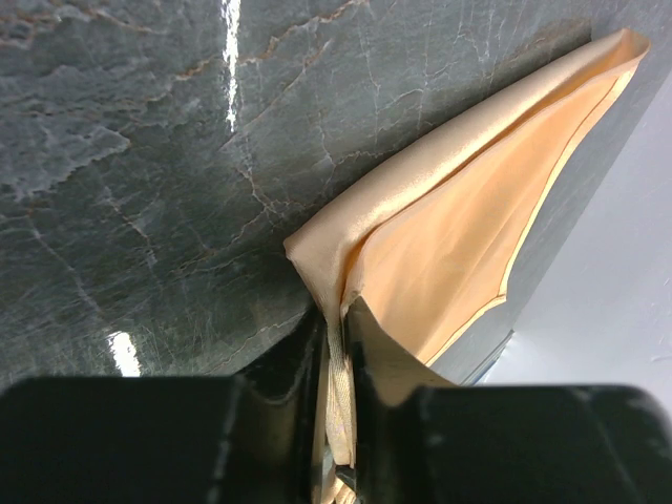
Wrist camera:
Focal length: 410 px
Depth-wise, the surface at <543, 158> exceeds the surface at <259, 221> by 120mm.
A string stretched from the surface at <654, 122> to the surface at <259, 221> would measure 567mm.
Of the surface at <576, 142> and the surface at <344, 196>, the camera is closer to the surface at <344, 196>.
